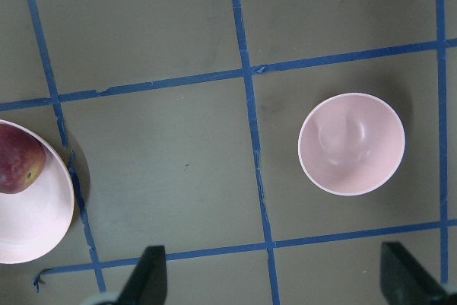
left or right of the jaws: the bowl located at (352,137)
right
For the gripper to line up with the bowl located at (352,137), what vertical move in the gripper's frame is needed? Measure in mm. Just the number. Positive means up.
+13
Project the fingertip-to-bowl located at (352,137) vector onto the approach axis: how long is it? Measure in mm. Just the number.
285
